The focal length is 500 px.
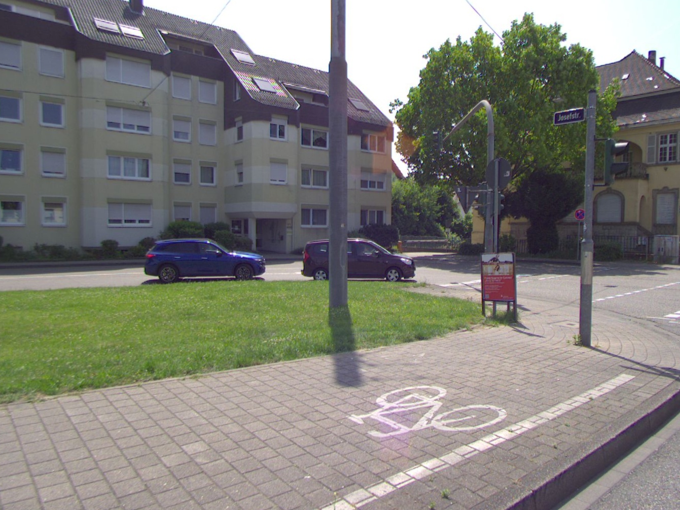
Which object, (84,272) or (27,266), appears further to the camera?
(27,266)

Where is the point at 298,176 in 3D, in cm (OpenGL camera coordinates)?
(-287, 525, -3487)

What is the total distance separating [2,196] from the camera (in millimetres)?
27624

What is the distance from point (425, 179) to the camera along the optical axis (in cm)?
2986

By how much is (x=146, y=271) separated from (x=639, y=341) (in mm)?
16957

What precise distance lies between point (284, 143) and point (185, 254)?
14.9 metres

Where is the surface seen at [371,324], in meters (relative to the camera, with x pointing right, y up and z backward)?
(0.50, -1.03, -7.80)

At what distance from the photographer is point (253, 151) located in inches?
1250

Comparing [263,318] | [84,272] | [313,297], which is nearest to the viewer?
[263,318]

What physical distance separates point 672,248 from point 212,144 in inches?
1117

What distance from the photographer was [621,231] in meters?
33.7

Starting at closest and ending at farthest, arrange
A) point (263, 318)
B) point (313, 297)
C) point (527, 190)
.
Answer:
1. point (263, 318)
2. point (313, 297)
3. point (527, 190)

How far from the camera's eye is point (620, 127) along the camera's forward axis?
30.0 m

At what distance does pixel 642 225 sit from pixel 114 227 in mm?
33354

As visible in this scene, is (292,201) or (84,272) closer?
(84,272)

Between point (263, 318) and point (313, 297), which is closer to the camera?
point (263, 318)

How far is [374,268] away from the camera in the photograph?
1899 centimetres

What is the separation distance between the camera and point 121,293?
13.7 m

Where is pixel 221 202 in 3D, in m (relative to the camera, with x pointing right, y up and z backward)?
(-8.17, 3.50, -35.12)

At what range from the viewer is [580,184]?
95.9 feet

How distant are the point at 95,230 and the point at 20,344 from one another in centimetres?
2431

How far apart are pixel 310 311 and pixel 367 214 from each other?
28.0 m

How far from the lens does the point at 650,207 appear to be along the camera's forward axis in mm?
33682
